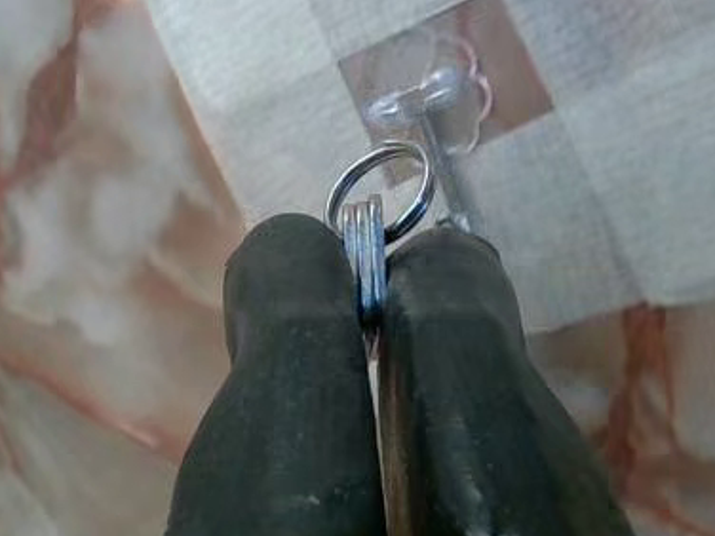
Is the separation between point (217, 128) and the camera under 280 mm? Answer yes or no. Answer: yes
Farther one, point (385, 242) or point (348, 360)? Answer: point (385, 242)
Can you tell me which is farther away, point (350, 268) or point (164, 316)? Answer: point (164, 316)
